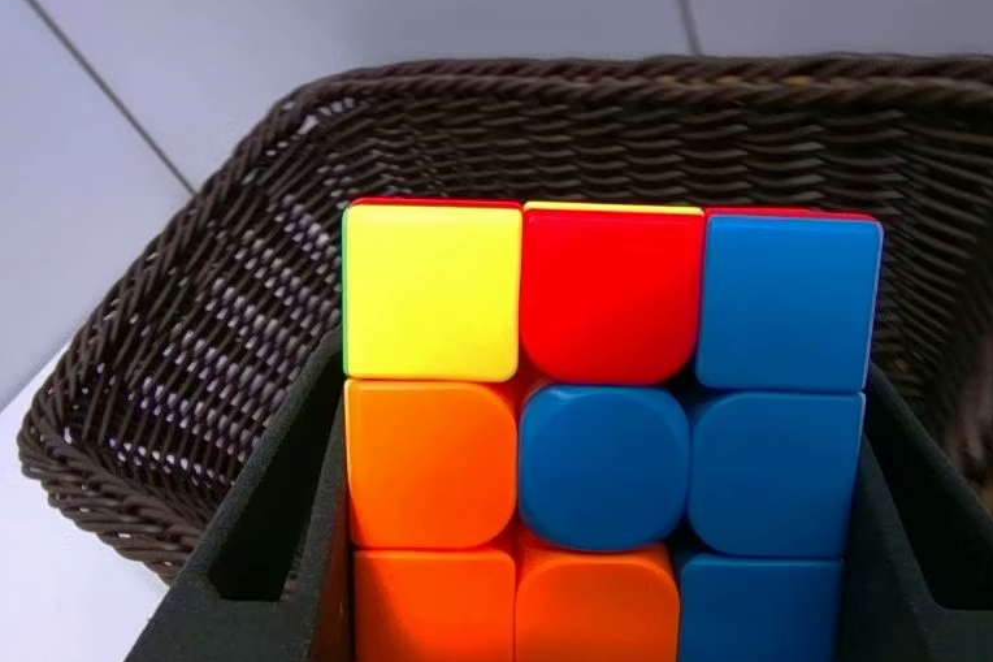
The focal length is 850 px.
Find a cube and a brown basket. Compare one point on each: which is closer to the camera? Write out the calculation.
Cube: pixel (602, 451), depth ≈ 9.6 cm
Brown basket: pixel (654, 100), depth ≈ 25.8 cm
Comparison: 9.6 < 25.8
Closer to the camera: cube
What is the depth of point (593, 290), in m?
0.09
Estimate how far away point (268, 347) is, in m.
0.35
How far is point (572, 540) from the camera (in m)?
0.10
